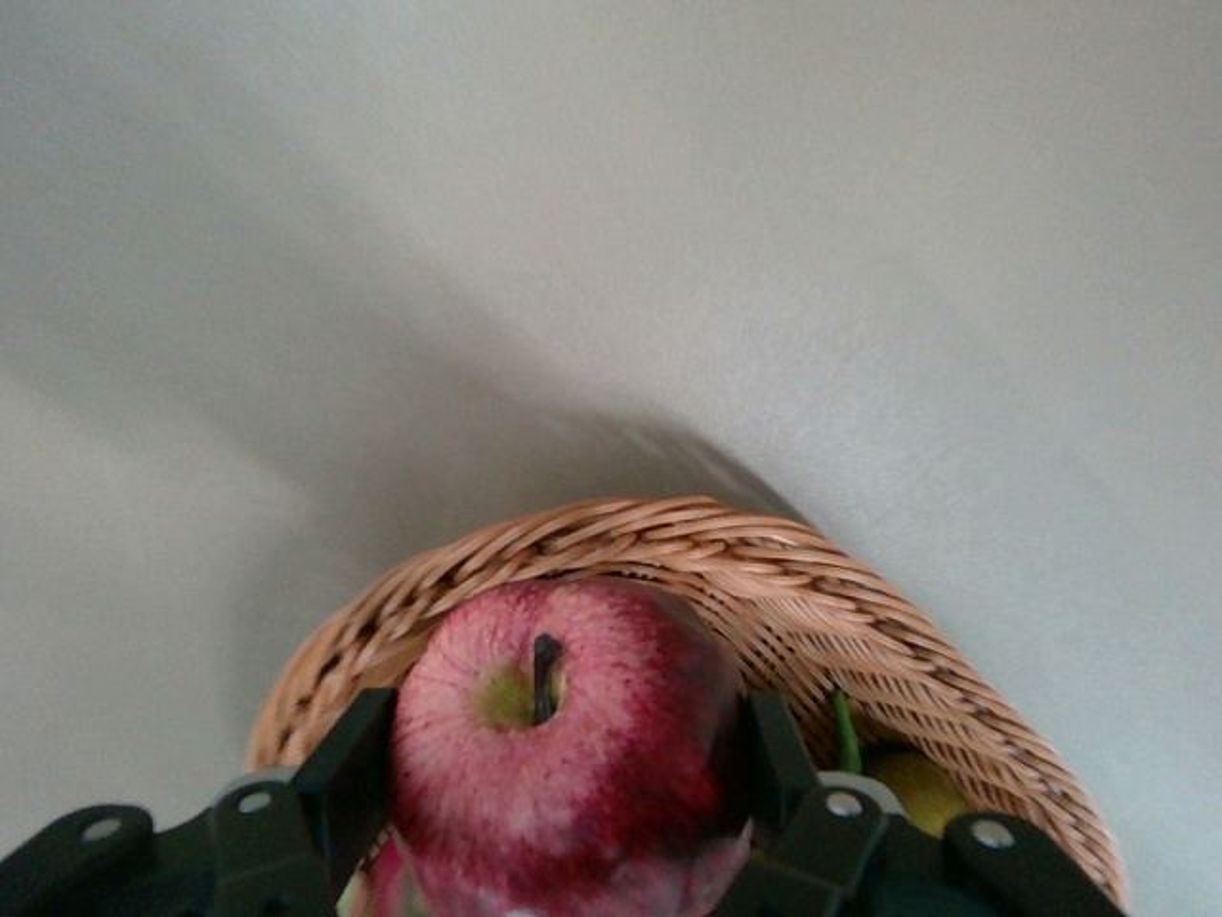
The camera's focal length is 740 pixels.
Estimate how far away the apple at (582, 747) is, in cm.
13.9
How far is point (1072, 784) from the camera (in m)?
0.253
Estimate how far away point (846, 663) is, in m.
0.275
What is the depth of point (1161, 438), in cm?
28.9
